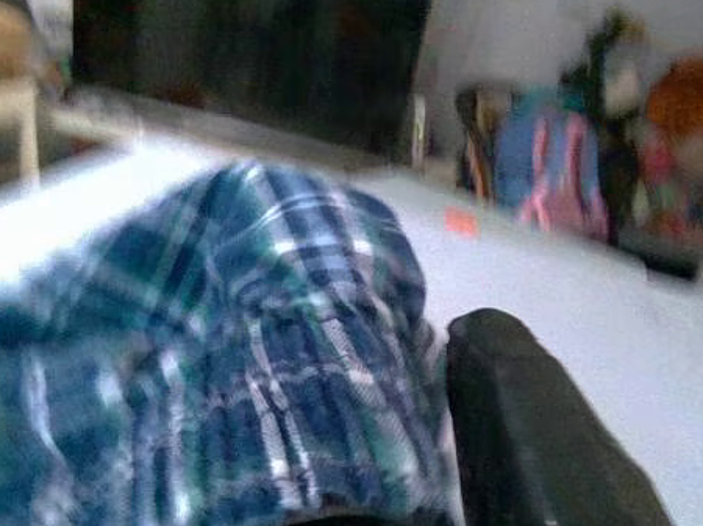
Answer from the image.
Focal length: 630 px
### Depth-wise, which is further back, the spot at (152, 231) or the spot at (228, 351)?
spot at (152, 231)

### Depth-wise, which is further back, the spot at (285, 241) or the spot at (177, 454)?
spot at (285, 241)

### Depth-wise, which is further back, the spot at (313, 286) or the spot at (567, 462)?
spot at (313, 286)

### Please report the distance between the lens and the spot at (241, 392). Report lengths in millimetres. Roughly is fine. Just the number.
71

